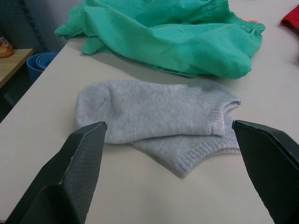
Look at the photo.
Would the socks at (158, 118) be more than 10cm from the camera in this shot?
yes
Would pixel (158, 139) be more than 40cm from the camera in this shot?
no
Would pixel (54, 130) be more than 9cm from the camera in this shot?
yes
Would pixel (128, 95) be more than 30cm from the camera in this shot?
no
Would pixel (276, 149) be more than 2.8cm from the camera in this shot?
yes
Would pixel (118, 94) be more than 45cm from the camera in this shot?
no
